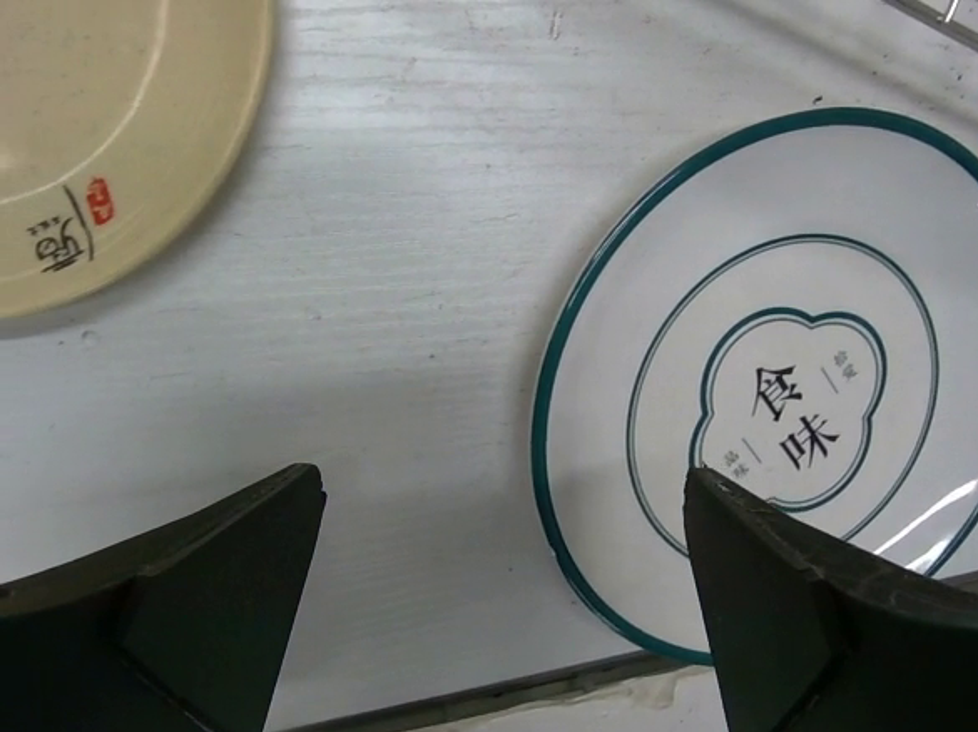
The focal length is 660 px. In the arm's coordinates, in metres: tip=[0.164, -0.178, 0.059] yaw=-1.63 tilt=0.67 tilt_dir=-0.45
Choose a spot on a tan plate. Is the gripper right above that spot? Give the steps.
Tan plate: at (131, 96)
Spot straight below the gripper: (458, 423)
Gap right in the picture ≈ -0.074 m
Gap up in the picture ≈ 0.085 m
Picture right, in the arm's axes = (cos(yaw), sin(yaw)) = (cos(-1.63), sin(-1.63)) = (-0.059, -0.998)
Picture up, in the arm's axes = (-sin(yaw), cos(yaw)) = (0.998, -0.059)
Move = gap right × picture right + gap up × picture up = -0.074 × (-0.059, -0.998) + 0.085 × (0.998, -0.059) = (0.089, 0.069) m
Goal = tip + move = (0.164, -0.178) + (0.089, 0.069) = (0.253, -0.109) m
Distance to move = √(0.089² + 0.069²) = 0.113 m
Lined up (within 0.02 m)? 0.113 ≥ 0.02, so no
